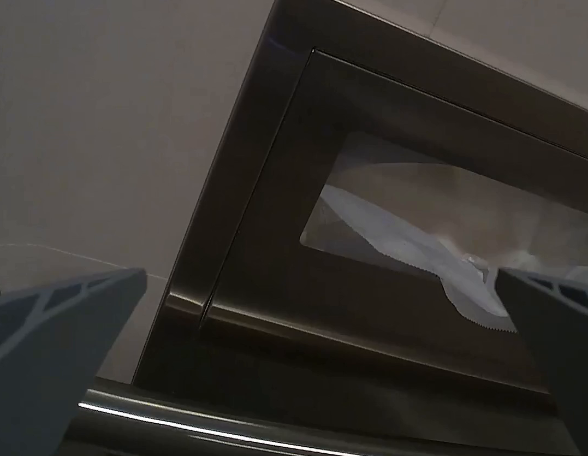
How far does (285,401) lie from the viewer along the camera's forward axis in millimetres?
380

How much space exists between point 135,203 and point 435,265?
172 millimetres

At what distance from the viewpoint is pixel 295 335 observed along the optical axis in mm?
353

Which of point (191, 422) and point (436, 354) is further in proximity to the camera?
point (436, 354)

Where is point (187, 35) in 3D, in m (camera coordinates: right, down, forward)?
(-0.054, -0.094, 0.255)

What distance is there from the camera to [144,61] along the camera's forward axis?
0.852 ft

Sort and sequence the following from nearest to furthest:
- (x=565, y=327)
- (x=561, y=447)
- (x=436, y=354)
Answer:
(x=565, y=327)
(x=436, y=354)
(x=561, y=447)

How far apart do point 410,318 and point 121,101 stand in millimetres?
227

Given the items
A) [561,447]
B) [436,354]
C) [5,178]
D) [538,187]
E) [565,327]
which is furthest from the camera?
[561,447]

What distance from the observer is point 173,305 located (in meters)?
0.329

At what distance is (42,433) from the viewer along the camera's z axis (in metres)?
0.088

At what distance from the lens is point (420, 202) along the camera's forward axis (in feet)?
1.066

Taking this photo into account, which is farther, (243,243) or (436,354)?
(436,354)

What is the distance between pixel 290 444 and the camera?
12.53 inches

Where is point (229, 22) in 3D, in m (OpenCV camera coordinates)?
(-0.033, -0.100, 0.254)

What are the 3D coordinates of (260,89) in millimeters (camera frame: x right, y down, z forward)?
(-17, -69, 266)

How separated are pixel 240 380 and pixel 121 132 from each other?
0.183m

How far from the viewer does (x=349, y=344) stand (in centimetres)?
36.3

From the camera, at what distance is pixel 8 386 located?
0.079m

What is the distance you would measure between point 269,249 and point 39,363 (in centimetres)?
23.1

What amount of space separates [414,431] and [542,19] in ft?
1.010

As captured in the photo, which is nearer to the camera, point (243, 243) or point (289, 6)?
point (289, 6)

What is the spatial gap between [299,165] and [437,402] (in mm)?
224
